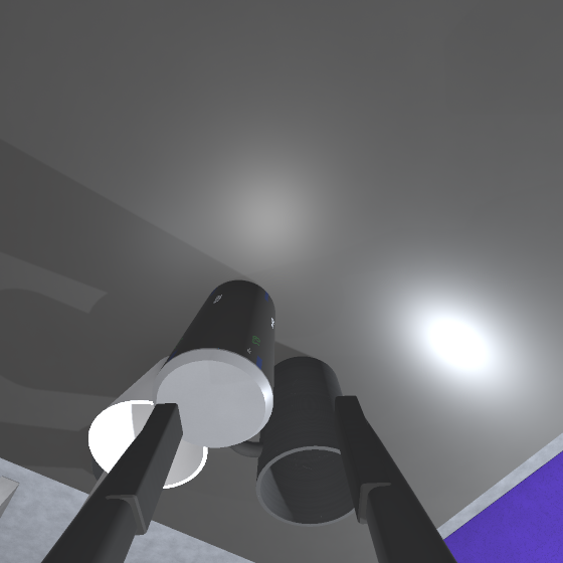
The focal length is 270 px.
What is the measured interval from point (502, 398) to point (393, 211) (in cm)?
24.6

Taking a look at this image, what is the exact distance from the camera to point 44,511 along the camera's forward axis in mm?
1239

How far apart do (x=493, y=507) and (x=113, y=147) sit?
6.190ft

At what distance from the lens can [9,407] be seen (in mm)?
294

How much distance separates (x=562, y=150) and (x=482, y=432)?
29.5cm

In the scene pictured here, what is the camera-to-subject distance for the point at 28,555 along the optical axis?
52.65 inches

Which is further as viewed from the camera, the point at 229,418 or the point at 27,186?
the point at 27,186

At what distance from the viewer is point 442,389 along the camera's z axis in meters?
0.29

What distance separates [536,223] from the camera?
0.781ft

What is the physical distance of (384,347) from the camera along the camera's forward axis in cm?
27.6

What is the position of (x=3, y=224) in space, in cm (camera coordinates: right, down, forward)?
(-23.8, -4.9, 23.3)

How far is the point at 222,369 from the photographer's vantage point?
13.8cm

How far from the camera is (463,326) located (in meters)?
0.27

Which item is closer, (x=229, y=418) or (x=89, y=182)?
(x=229, y=418)

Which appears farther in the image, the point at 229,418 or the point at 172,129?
the point at 172,129

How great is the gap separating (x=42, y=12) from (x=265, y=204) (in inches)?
7.82

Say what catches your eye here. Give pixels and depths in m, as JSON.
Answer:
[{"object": "can", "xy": [223, 367], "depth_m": 0.138}, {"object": "mug", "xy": [299, 427], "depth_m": 0.195}]

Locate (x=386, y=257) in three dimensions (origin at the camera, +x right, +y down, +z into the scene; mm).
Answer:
(95, -21, 246)
